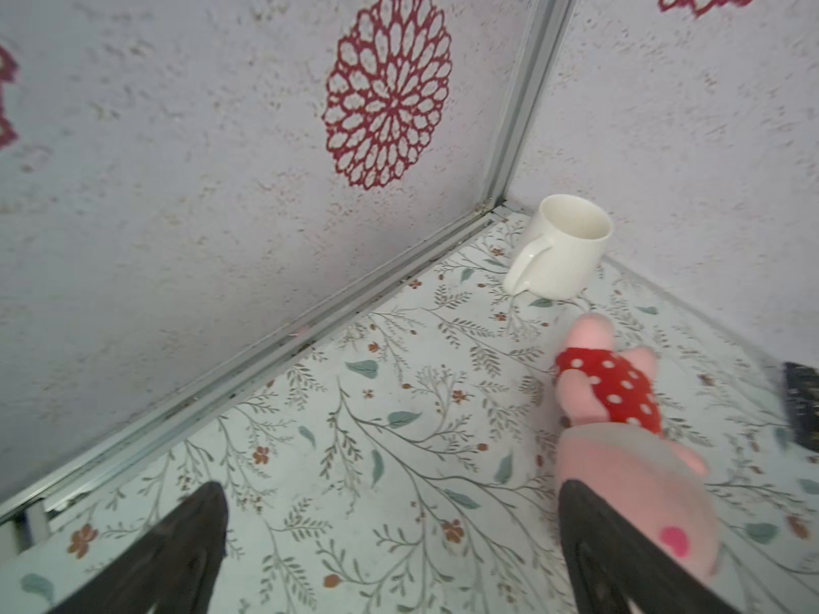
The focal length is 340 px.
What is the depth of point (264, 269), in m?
0.346
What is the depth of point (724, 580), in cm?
24.9
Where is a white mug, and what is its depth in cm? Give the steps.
Position in the image: (569, 259)
Edges: (541, 296), (581, 198)
Size in pixels = sqrt((581 - 541)^2 + (296 - 198)^2) = 106 px
Real size: about 11.6 cm
Depth = focal length * real size / size in pixels = 340 * 11.6 / 106 = 37.2 cm
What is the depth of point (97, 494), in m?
0.256
